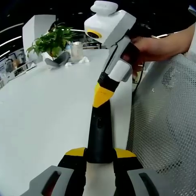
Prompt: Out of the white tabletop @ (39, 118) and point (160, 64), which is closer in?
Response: point (160, 64)

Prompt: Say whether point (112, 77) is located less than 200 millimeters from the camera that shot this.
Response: Yes

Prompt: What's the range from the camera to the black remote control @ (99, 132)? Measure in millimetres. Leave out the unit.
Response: 127

